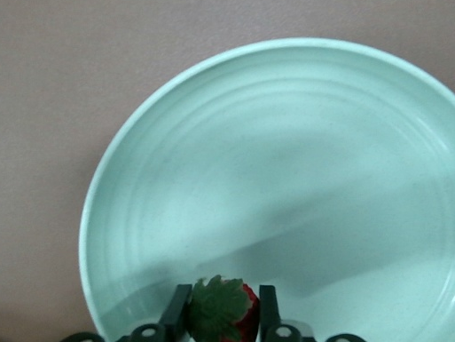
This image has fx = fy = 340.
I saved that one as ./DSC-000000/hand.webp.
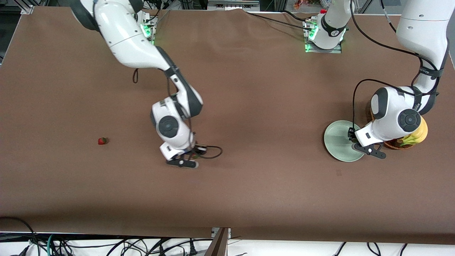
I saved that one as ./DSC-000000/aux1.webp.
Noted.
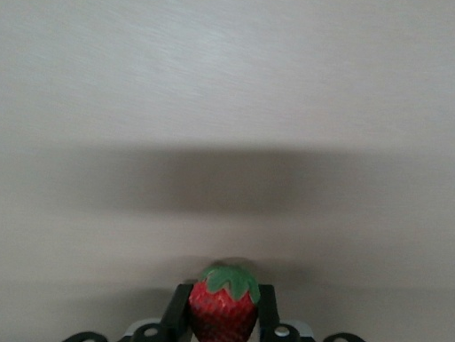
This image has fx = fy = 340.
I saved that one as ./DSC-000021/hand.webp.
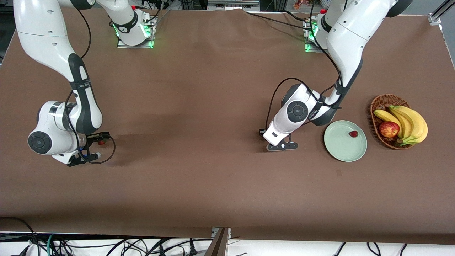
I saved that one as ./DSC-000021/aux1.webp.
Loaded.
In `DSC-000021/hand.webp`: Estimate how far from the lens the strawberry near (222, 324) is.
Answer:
0.135m
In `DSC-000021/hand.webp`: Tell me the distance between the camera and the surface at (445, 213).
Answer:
0.155m
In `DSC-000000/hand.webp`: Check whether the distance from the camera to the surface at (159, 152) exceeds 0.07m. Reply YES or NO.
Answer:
YES
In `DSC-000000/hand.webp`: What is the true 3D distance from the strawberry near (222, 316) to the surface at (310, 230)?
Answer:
0.062m
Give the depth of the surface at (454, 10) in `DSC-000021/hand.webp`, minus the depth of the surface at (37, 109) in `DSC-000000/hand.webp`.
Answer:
-0.032m
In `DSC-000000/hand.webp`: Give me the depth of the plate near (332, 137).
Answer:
0.159m
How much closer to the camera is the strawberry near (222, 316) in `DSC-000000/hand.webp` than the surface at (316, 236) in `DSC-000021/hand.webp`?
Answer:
0.023m
